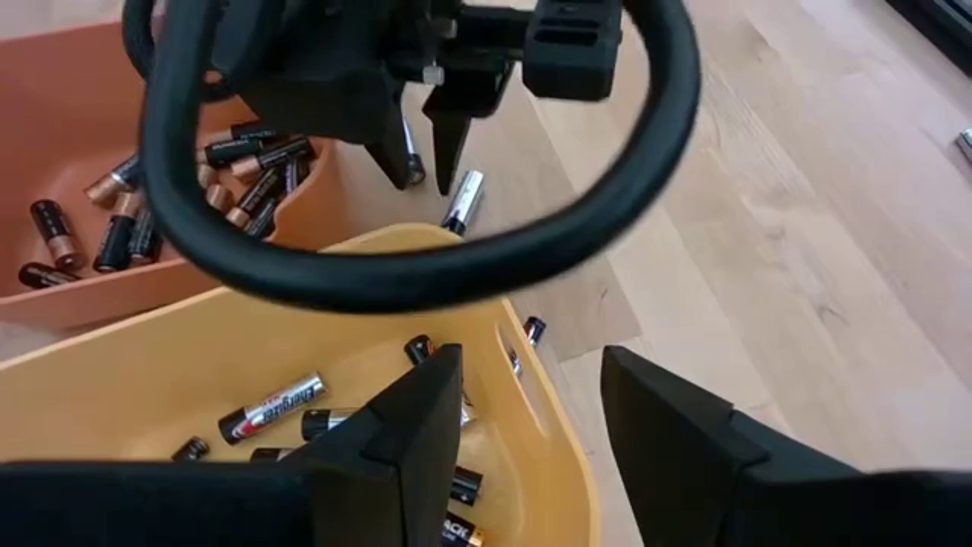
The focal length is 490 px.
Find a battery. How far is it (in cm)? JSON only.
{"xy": [240, 424], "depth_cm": 22.7}
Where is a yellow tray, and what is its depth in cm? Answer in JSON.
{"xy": [129, 388], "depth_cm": 20.2}
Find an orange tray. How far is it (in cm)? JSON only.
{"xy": [72, 85], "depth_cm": 27.6}
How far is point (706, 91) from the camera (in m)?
0.339
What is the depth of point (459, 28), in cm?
18.8
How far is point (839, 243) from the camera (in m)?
0.281
